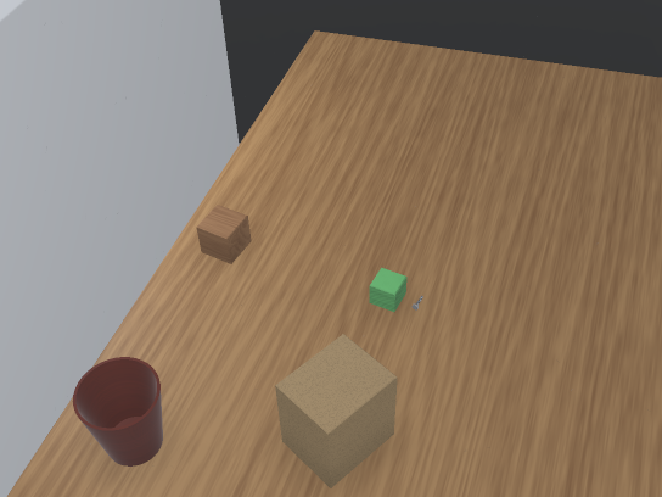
Ranking the cube located at 387,289 and the box located at 337,409 by distance from the camera, which comes out farther? Answer in a sentence. -> That's the cube.
Ranking point 465,61 and the cup located at 121,405 by distance from the camera, which comes out farther? Answer in a sentence. -> That's point 465,61.
Ranking point 637,52 and point 545,413 by distance from the camera, which comes out farther? Answer in a sentence. -> That's point 637,52.
Ranking point 553,186 and point 133,446 by distance from the camera, which comes out farther? Answer in a sentence. -> That's point 553,186.
Find the depth of point 106,383. Measure in mm. Tell me briefly. -> Roughly 784 millimeters from the viewpoint.
The box located at 337,409 to the cube located at 387,289, how far in mm? Tell me briefly. -> Around 221 millimeters.
